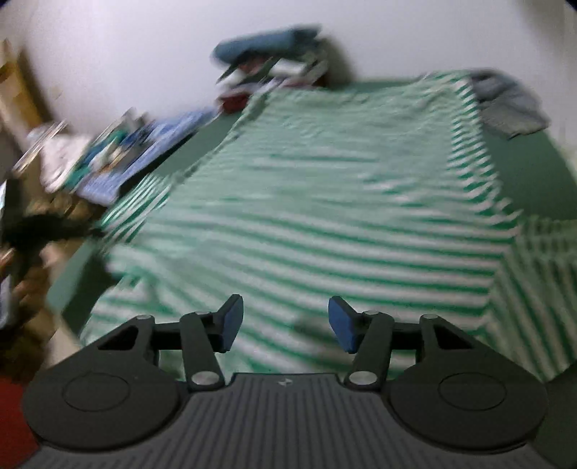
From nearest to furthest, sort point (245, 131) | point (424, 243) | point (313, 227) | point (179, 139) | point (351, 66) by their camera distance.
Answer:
1. point (424, 243)
2. point (313, 227)
3. point (245, 131)
4. point (351, 66)
5. point (179, 139)

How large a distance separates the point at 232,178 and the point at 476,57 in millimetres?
650

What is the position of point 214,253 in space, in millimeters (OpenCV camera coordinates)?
(-74, 21, 273)

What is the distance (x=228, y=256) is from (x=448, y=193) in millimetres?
239

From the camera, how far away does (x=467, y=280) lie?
178 millimetres

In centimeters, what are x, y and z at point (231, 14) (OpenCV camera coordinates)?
(-15.8, -63.9, 57.8)

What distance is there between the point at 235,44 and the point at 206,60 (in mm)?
310

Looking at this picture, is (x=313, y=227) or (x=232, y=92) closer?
(x=313, y=227)

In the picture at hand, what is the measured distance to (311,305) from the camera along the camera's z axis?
0.205 m

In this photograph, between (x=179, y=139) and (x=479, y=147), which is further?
(x=179, y=139)

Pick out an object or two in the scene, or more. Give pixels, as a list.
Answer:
- grey garment (512, 104)

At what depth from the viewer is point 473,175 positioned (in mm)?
253

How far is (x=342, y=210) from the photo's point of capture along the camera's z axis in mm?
262

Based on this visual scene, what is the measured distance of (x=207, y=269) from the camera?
260 millimetres

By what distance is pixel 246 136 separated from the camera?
1.585ft

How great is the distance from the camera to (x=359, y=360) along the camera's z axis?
6.4 cm

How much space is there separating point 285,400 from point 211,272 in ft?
0.717

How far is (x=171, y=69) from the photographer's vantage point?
0.784 m
